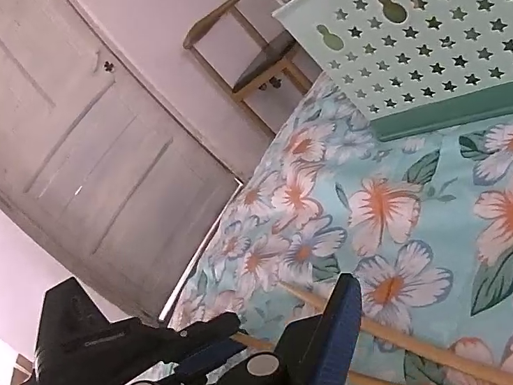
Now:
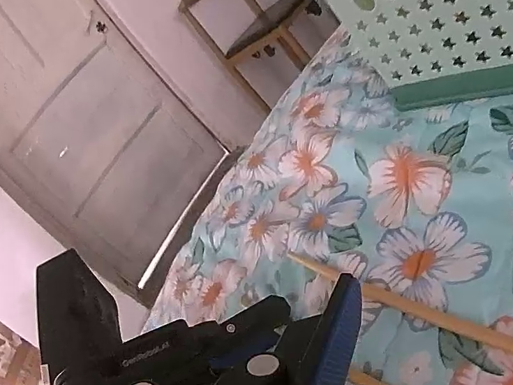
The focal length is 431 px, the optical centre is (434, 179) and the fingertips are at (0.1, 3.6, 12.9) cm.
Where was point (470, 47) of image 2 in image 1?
[436, 78]
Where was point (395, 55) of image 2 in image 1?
[369, 90]
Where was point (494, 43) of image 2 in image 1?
[458, 72]
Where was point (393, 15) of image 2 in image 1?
[362, 52]
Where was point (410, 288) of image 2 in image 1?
[381, 312]
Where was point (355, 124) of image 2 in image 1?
[339, 157]
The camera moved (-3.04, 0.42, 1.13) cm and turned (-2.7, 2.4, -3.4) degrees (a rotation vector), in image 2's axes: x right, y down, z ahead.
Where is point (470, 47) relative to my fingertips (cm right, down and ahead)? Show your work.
Match in image 1: (436, 78)
Lens distortion: small
Corrected for the turn = (436, 78) rotated by (2.7, -2.4, 3.4) degrees = (425, 56)
Disparity in x = 425 − 470 = -45 px
Pixels from centre = 425 − 434 = -9 px
Depth = (focal length × move right − pixels from centre × move ahead) / disparity = (431 × (-3.04) − (-9) × 1.13) / (-45) = (-1310.24 − (-10.17)) / (-45) = -1300.07 / (-45) = 28.9 cm
Right of the camera ≈ 2.5 cm
Down from the camera ≈ -9.1 cm
Offset = (right, down, depth) − fingertips = (2.5, -9.1, 28.9) − (0.1, 3.6, 12.9) = (2.4, -12.7, 16.0) cm
Would closing now pinch that exact spot? no
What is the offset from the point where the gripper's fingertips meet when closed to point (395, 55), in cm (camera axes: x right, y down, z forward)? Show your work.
Match in image 1: (369, 90)
Lens distortion: small
Corrected for the turn = (369, 90) rotated by (2.7, -2.4, 3.4) degrees = (356, 64)
Disparity in x = 356 − 395 = -39 px
Pixels from centre = 356 − 434 = -78 px
Depth = (focal length × move right − pixels from centre × move ahead) / disparity = (431 × (-3.04) − (-78) × 1.13) / (-39) = (-1310.24 − (-88.14)) / (-39) = -1222.1 / (-39) = 31.3 cm
Right of the camera ≈ -2.9 cm
Down from the camera ≈ -9.2 cm
Offset = (right, down, depth) − fingertips = (-2.9, -9.2, 31.3) − (0.1, 3.6, 12.9) = (-3.0, -12.8, 18.4) cm
Would closing now pinch that exact spot? no
